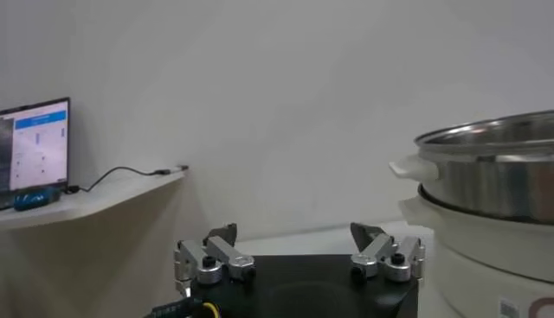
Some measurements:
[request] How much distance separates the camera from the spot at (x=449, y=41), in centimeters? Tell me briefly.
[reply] From the lens, the spot at (x=449, y=41) is about 61.6 cm away.
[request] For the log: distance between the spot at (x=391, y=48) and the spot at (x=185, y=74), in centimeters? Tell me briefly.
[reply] A string stretched from the spot at (x=391, y=48) to the spot at (x=185, y=74) would measure 49.3 cm.
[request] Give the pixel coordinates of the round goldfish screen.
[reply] I can't find the round goldfish screen in this picture.
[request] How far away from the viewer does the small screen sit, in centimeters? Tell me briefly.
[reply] Along the camera's viewing axis, the small screen is 73.6 cm out.
